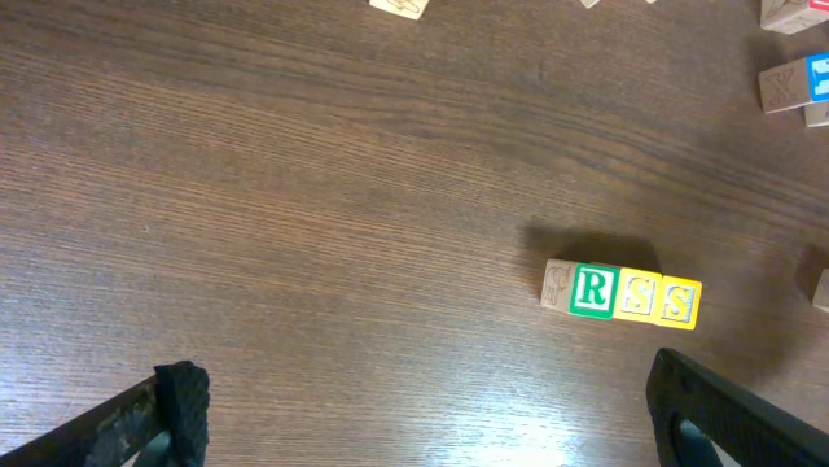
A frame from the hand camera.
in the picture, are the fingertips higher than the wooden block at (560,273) No.
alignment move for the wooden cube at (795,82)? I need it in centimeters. 25.9 centimetres to the right and 4.0 centimetres up to line up with the wooden cube at (795,82).
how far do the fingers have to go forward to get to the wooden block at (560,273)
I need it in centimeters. Approx. 14.5 centimetres.
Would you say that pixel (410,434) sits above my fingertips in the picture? No.
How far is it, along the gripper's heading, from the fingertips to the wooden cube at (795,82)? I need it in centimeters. 23.0 centimetres or so.
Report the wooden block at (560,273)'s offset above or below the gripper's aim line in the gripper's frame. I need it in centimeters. The up/down offset of the wooden block at (560,273) from the tool axis, in the gripper frame, is 5.9 centimetres down.
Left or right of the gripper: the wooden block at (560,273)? The answer is right.
